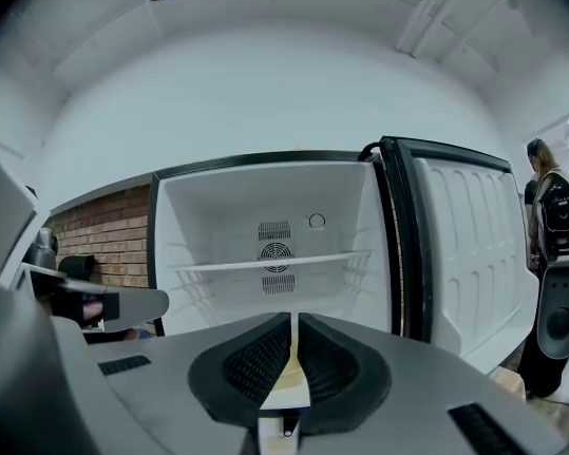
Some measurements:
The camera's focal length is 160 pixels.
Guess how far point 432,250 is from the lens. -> 167 mm
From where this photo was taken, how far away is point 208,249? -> 406 mm
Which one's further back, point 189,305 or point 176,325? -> point 189,305
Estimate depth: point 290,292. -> 425 mm
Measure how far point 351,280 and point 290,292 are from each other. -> 171 mm
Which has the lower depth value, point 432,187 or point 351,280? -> point 432,187
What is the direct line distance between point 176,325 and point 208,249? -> 209 mm
